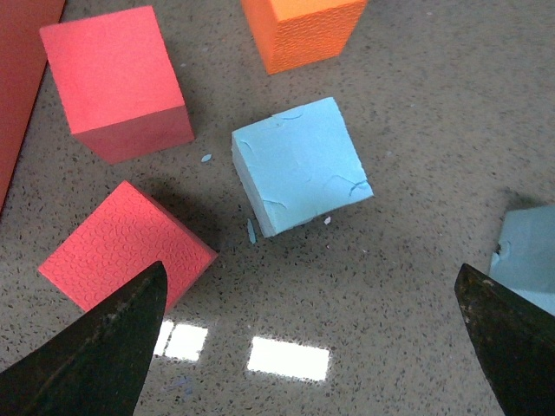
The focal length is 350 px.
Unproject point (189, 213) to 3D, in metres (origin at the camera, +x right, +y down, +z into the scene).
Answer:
(-0.058, 0.000, 0.231)

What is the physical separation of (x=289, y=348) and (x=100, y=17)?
0.22 meters

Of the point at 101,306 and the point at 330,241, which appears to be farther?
the point at 330,241

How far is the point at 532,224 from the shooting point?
0.24 metres

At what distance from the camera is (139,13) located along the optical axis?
0.604 ft

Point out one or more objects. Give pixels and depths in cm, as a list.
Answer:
- speckled table (416, 130): 26.6 cm
- orange cube (299, 29): 21.0 cm

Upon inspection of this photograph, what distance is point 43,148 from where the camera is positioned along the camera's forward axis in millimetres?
224

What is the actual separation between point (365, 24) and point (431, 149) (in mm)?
113

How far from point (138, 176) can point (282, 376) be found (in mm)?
163

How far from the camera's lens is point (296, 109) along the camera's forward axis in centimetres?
18.9

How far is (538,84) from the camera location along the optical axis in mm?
290

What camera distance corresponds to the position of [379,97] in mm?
266

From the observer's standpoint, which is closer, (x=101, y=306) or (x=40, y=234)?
(x=101, y=306)

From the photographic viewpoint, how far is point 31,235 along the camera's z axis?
0.22 metres

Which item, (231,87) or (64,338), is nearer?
(64,338)

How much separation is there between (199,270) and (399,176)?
166 mm

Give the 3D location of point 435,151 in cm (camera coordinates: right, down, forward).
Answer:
(12.3, -4.8, 26.6)

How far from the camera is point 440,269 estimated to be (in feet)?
0.83
